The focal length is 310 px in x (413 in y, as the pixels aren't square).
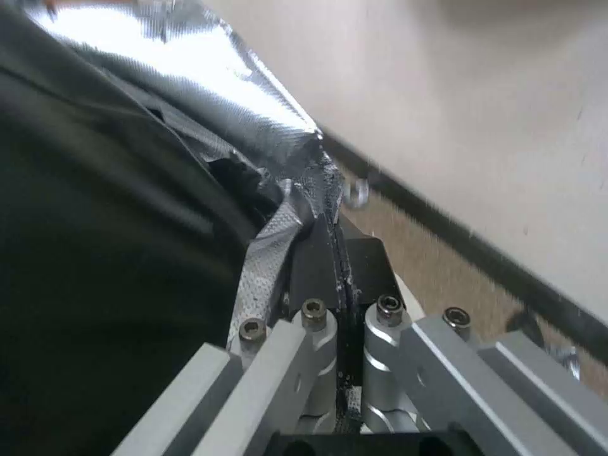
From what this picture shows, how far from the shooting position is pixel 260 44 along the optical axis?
74.7 centimetres

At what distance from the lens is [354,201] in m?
0.67

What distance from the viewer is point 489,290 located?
52.1 centimetres

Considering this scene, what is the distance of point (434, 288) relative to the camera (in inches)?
21.46

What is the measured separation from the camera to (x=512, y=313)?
495mm

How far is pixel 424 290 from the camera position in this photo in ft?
1.80

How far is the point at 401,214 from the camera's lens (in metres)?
0.63

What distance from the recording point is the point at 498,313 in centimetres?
50.1
